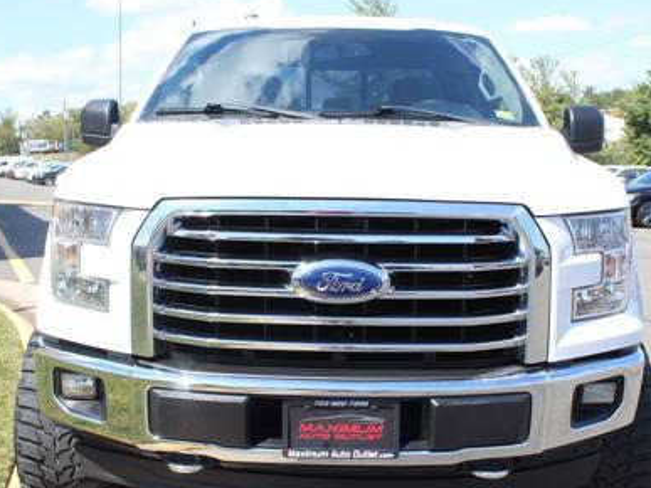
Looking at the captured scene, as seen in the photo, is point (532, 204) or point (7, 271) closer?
point (532, 204)

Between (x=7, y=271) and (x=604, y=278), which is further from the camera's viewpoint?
(x=7, y=271)

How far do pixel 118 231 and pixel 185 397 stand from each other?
57cm

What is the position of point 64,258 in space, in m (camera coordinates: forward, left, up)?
(2.96, 0.86, -0.05)

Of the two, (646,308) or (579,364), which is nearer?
(579,364)

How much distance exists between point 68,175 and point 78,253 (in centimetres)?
47

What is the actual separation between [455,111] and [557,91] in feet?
190

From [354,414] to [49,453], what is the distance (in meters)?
1.15

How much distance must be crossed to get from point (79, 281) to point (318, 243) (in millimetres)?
815

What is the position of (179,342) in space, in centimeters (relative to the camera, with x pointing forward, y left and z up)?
(275, 45, -30)

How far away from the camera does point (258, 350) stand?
2732 mm

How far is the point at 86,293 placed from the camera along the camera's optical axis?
2.88 metres

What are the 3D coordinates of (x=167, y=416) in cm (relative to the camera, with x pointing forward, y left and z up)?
(268, 48, -52)

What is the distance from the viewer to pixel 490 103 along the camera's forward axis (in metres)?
4.30

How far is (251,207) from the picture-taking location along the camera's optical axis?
2.69m

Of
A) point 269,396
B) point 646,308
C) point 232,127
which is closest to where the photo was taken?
point 269,396

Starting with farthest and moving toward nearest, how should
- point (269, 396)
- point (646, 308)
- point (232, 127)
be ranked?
point (646, 308)
point (232, 127)
point (269, 396)

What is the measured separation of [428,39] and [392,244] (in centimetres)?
228

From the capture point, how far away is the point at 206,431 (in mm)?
2658

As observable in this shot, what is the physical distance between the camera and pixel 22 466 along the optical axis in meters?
3.13

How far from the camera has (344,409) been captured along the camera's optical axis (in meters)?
2.66

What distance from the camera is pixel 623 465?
3188 millimetres

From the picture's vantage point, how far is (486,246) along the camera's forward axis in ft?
9.13
